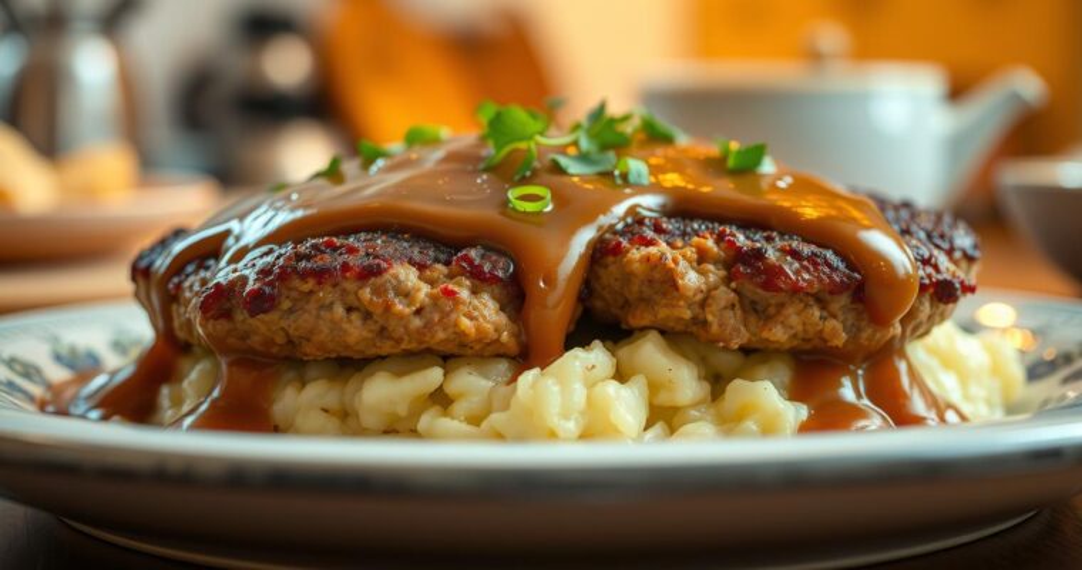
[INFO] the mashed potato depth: 44 cm.
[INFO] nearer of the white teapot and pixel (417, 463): Pixel (417, 463).
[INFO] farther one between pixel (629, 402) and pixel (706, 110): Pixel (706, 110).
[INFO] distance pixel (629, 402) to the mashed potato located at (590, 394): 1 cm.
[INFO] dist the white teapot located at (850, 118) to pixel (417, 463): 56 cm.
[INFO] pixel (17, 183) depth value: 87 cm.
